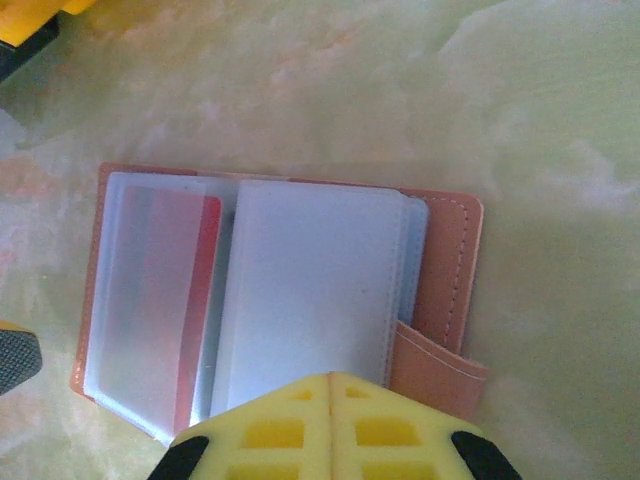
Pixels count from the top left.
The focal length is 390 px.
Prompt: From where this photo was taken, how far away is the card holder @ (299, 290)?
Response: The camera is 10.7 centimeters from the card holder @ (299, 290).

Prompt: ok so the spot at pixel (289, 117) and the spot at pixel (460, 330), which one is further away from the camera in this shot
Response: The farther one is the spot at pixel (289, 117).

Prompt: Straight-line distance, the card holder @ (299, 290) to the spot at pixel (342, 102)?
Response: About 5.9 centimeters apart.

